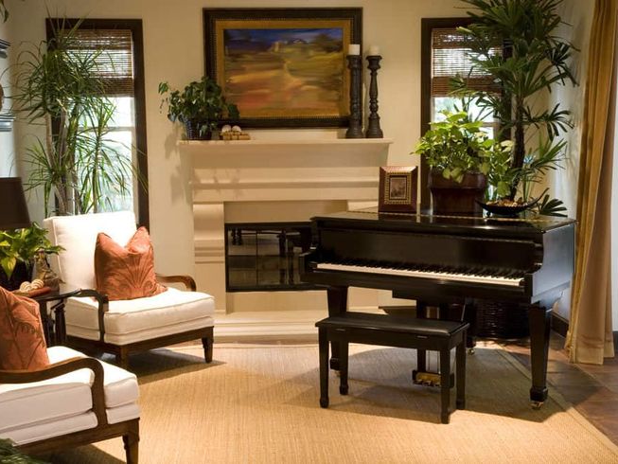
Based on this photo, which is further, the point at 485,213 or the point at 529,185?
the point at 529,185

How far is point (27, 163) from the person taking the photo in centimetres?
678

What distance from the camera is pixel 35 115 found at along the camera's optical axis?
6.85 m

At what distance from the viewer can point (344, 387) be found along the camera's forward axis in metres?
5.04

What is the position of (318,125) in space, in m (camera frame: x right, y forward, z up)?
(0.08, 6.98, 0.85)

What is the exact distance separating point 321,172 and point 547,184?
178 centimetres

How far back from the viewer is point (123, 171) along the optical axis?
6.80 meters

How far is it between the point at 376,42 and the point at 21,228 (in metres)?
3.66

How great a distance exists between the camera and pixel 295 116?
696 centimetres

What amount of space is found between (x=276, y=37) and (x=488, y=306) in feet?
8.64

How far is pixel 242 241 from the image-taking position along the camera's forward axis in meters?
7.10

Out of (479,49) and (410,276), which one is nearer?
(410,276)

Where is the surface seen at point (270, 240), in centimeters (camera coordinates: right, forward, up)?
(-31, 709, -7)

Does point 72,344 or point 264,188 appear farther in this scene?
point 264,188

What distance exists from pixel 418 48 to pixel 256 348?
8.89 feet

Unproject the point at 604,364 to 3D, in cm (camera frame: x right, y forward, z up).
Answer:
(191, 571, -86)

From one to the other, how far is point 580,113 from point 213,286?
3.04 meters

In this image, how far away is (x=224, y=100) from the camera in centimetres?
679

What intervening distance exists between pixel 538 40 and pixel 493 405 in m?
2.63

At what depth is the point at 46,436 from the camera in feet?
12.0

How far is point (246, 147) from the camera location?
265 inches
